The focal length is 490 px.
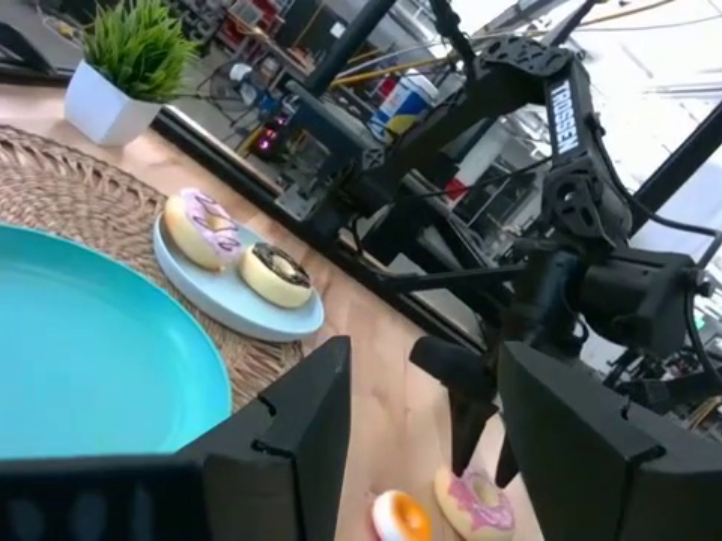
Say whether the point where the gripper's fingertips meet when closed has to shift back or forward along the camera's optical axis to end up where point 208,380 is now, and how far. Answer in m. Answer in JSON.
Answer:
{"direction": "forward", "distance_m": 0.233}

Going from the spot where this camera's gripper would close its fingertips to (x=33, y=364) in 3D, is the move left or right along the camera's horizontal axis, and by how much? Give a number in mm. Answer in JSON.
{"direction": "left", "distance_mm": 206}

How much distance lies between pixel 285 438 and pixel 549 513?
0.165ft

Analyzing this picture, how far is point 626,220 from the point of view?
386 millimetres

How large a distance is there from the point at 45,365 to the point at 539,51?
54.2 centimetres

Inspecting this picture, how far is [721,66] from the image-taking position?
372.9 centimetres

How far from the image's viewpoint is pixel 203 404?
0.324m

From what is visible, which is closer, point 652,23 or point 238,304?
point 238,304

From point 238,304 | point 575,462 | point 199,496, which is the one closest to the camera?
point 199,496

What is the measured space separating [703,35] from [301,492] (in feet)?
16.240

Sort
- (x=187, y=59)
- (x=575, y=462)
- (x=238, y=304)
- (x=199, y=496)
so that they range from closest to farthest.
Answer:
(x=199, y=496) → (x=575, y=462) → (x=238, y=304) → (x=187, y=59)

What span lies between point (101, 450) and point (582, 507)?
27.8cm

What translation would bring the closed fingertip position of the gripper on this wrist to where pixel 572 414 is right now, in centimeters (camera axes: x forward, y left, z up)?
(-3.5, -1.7, -0.2)

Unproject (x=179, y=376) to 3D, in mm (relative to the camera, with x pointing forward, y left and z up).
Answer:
(355, 129, -76)

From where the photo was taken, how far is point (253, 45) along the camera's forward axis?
376.5 cm

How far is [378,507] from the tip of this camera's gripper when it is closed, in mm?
307

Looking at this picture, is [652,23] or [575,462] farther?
[652,23]

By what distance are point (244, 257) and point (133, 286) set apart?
0.515ft

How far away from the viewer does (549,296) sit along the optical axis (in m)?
0.383

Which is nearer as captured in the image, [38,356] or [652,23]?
[38,356]

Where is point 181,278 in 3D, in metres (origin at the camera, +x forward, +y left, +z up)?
(0.449, 0.162, -0.008)

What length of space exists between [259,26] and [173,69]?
11.813ft

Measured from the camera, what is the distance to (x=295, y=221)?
83.6cm

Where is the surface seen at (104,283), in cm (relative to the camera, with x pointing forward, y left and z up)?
(37.0, 19.0, -1.0)

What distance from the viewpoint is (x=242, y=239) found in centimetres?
57.6

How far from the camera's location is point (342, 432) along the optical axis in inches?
3.59

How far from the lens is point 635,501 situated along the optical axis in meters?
0.059
